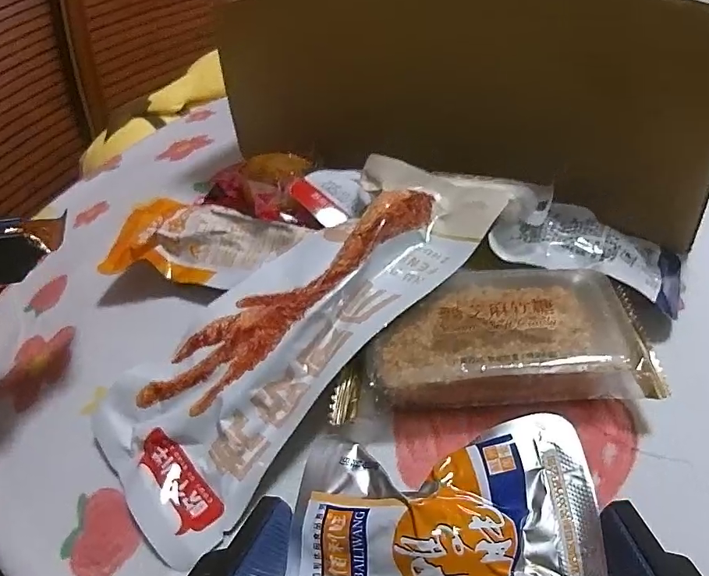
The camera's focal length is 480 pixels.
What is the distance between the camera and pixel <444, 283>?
It's about 16.4 cm away.
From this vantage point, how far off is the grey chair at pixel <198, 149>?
I don't see the grey chair anywhere in the frame.
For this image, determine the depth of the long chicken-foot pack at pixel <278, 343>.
15.1 cm, roughly.
